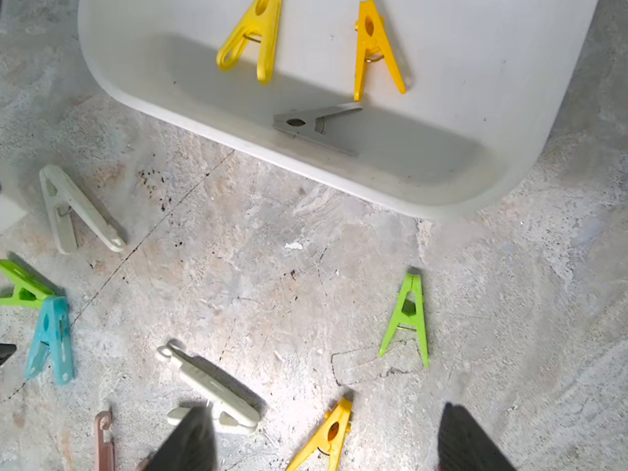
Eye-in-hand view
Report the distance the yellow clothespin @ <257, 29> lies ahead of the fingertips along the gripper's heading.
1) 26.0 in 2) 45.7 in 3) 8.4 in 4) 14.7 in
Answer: 3
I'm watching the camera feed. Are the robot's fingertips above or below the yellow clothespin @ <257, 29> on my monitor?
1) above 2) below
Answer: 2
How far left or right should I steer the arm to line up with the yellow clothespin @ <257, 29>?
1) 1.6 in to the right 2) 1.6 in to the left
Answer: 2
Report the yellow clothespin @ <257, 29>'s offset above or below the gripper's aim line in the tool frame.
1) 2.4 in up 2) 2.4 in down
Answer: 1
